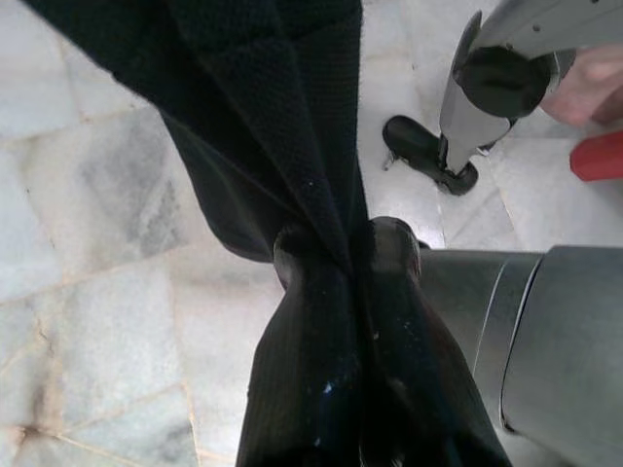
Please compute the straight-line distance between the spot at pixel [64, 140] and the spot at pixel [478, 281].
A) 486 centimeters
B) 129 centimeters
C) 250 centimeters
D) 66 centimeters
D
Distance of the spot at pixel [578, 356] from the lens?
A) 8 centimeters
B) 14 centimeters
B
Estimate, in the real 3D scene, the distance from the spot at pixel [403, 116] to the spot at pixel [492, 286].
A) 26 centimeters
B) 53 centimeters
B
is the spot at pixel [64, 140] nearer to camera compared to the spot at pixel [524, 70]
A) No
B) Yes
A
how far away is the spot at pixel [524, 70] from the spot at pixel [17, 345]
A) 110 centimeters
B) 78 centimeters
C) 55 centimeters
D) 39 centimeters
B
